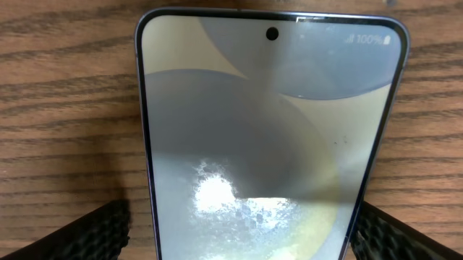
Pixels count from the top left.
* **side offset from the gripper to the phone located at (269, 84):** right by 1.2cm
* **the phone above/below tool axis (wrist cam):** up by 5.4cm
